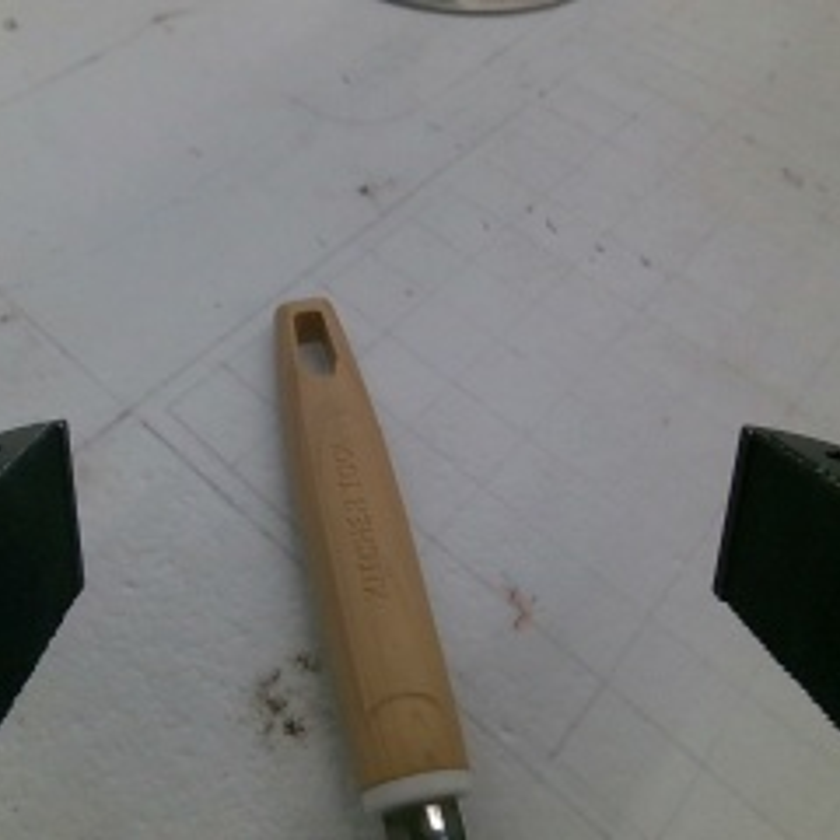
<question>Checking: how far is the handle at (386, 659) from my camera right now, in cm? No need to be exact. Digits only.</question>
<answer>14</answer>
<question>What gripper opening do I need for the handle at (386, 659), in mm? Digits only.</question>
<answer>22</answer>
